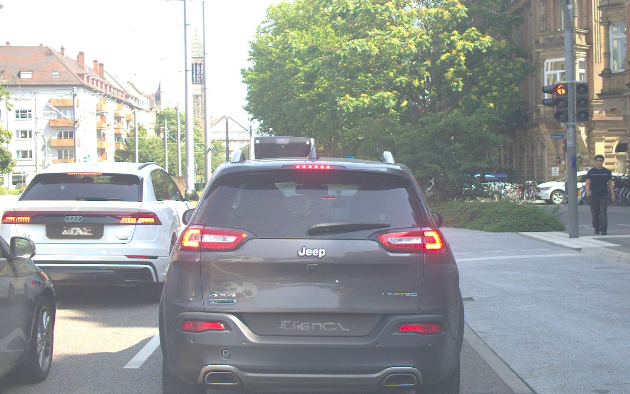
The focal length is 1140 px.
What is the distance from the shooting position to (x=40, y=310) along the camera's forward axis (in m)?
7.83

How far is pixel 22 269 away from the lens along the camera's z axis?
755cm

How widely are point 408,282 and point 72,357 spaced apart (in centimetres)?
417

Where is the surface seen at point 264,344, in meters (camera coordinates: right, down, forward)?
(-0.28, 0.82, 6.32)

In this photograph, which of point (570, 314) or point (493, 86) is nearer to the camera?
point (570, 314)

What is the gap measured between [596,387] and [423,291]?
2.47m

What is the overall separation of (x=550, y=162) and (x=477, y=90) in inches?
230

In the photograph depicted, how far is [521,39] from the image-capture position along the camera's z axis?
6813 centimetres

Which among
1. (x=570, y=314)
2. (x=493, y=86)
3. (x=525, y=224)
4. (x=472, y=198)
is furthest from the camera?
(x=493, y=86)

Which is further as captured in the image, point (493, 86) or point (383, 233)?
point (493, 86)

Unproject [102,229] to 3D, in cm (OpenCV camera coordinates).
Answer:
(-234, 36, 1255)

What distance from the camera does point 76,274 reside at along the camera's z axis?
12.5 meters

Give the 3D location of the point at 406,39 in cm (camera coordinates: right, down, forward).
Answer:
(497, -844, 6149)

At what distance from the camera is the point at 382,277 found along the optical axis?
635 cm

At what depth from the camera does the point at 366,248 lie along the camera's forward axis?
20.8ft

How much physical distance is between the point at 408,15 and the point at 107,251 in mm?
52528

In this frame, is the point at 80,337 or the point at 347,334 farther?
the point at 80,337

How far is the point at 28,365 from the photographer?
308 inches

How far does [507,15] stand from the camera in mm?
69013

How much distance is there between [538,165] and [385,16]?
44.6 ft

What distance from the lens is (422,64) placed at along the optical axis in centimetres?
6263

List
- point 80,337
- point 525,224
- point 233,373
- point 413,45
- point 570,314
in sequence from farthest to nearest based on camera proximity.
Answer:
point 413,45, point 525,224, point 570,314, point 80,337, point 233,373

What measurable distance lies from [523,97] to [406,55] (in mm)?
13340
